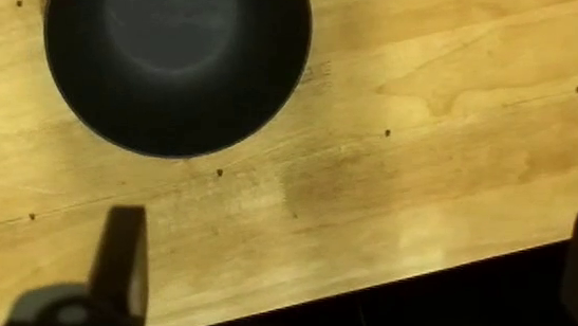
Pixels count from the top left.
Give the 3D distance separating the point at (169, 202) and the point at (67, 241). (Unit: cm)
Around 9 cm.
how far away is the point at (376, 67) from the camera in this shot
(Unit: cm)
Around 58 cm.
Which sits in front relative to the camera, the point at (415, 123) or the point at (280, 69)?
The point at (280, 69).
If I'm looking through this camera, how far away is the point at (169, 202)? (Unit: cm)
Around 59 cm.
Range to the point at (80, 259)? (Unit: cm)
Around 60 cm.
